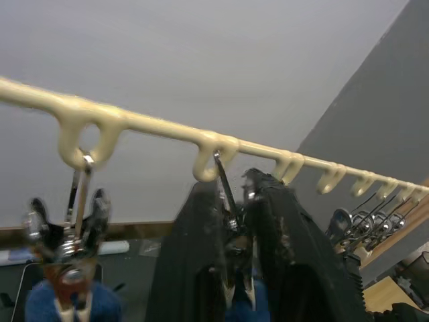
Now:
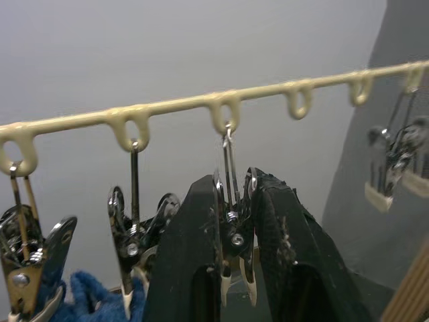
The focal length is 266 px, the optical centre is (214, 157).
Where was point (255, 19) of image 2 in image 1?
[264, 14]
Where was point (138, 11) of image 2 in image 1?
out of view
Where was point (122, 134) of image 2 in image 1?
moved
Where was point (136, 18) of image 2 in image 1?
out of view
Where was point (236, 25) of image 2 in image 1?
[246, 12]
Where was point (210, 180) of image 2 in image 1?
on the gripper
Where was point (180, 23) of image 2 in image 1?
out of view
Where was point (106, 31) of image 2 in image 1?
out of view
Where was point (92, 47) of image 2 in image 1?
out of view
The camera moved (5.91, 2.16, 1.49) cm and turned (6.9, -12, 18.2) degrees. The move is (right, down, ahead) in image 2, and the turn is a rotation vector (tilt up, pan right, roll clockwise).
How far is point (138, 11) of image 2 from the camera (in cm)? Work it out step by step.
Same point in image 1: out of view, so can't triangulate
Depth by eye ≈ 58.4 cm
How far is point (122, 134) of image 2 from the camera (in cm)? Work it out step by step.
Same point in image 1: it moved, so can't triangulate
Depth by eye ≈ 12.2 cm
